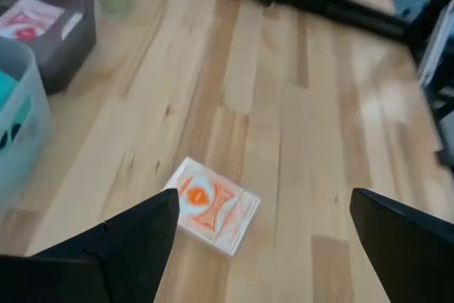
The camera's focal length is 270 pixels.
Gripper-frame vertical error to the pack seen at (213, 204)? 3 inches down.
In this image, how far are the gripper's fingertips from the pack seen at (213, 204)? 7 inches.
